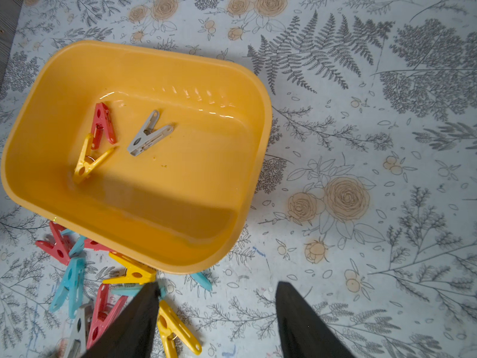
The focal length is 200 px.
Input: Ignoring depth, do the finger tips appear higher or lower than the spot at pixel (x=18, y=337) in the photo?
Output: higher
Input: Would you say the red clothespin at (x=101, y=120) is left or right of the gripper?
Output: left
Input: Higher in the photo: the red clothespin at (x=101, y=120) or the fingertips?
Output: the red clothespin at (x=101, y=120)
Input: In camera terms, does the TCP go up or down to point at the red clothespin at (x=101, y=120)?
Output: up
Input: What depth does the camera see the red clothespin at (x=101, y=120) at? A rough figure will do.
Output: approximately 25 cm
